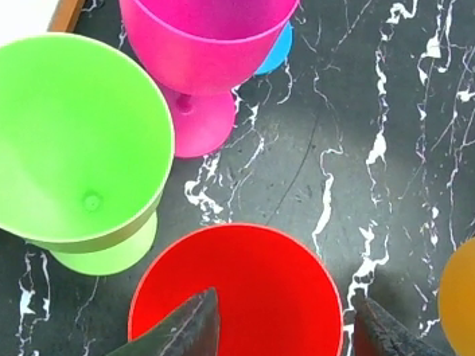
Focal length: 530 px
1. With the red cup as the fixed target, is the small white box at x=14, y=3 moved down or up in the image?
Down.
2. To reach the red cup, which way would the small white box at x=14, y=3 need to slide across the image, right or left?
Right.
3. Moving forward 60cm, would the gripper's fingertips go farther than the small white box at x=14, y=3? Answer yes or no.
Yes.
